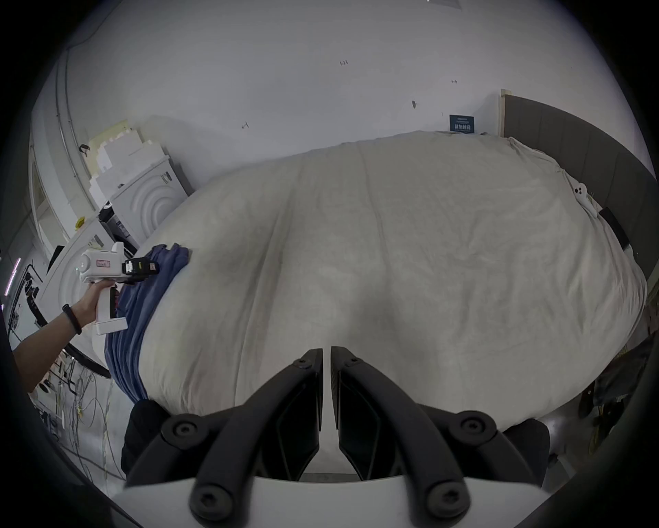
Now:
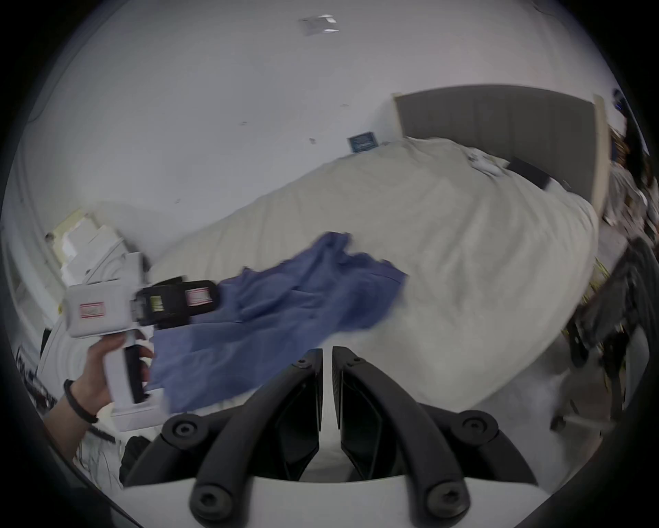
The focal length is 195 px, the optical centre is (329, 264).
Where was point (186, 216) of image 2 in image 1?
[251, 144]
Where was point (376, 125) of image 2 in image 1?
[479, 112]
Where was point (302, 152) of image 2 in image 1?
[400, 112]
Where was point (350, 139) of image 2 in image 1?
[451, 116]
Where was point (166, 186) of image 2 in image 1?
[235, 108]
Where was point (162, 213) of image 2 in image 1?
[223, 136]
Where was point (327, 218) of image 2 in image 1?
[456, 191]
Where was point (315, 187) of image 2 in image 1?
[423, 152]
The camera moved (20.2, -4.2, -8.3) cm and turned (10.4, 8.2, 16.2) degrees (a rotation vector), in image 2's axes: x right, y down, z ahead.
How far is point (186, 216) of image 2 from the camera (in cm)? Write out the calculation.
Same point in image 1: (251, 144)
Lens distortion: too large to triangulate
Depth ≈ 110.1 cm
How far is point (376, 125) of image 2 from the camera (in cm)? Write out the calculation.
Same point in image 1: (479, 112)
Lens distortion: too large to triangulate
Depth ≈ 106.2 cm
